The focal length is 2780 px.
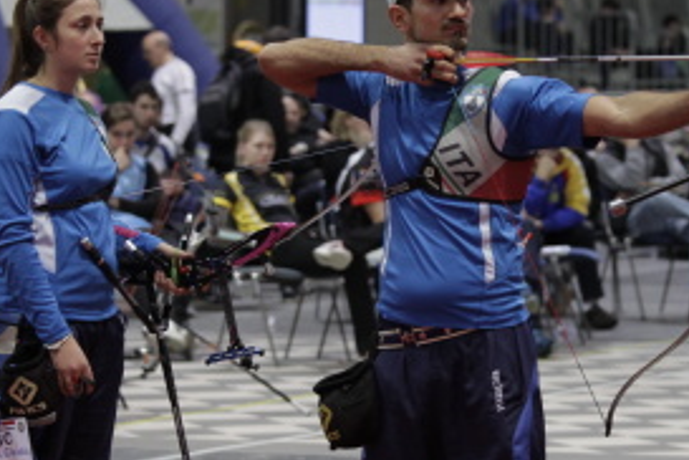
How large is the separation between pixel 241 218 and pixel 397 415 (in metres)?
9.22

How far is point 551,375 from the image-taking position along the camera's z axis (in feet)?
48.5

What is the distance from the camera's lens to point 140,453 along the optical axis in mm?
11750

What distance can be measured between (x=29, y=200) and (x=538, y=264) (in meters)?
8.64

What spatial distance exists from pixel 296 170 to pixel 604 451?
6365mm

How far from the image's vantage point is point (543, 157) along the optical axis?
53.4ft

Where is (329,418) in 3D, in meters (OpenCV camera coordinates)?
(-0.03, 0.42, 6.26)

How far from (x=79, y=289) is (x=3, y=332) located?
22cm

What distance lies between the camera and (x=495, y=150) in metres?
6.19

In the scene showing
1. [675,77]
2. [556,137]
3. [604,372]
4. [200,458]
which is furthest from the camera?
[675,77]

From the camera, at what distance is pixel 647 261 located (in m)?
23.2

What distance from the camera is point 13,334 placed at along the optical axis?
7.10 metres

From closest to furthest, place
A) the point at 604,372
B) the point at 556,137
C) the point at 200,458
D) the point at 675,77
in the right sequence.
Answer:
the point at 556,137, the point at 200,458, the point at 604,372, the point at 675,77

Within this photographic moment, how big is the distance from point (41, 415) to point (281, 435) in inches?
208

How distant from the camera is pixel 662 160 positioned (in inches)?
803

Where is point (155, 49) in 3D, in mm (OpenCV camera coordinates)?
(-1414, -1350, 20983)

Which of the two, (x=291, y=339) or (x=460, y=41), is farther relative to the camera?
(x=291, y=339)

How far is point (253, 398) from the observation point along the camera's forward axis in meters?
13.8

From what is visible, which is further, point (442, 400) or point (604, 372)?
point (604, 372)

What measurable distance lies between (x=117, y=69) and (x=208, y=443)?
12383mm

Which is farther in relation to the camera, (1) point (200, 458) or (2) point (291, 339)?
(2) point (291, 339)

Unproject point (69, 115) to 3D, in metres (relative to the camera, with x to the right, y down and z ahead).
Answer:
(-0.70, -0.29, 7.17)

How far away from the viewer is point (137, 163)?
16.9 metres
